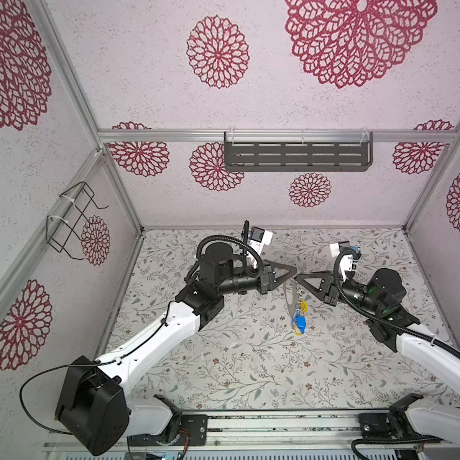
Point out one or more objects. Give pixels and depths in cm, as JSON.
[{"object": "aluminium base rail", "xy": [382, 432], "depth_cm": 74.7}]
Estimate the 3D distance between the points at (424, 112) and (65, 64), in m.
1.06
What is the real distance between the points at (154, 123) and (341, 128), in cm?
61.6
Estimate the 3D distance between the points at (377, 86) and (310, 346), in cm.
81.8
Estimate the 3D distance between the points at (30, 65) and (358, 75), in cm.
85.4
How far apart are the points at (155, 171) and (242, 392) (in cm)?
82.8
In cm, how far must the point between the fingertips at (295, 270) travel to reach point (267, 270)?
9.6
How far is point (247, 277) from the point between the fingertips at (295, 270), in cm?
12.6
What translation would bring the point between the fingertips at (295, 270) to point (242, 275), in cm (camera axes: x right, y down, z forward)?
-12.4, 0.8, -5.6
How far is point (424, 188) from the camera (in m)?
1.12
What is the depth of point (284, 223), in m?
1.27
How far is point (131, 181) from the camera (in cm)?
110.3
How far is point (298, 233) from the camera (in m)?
1.23
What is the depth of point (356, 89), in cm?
85.2
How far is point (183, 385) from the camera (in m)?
0.83
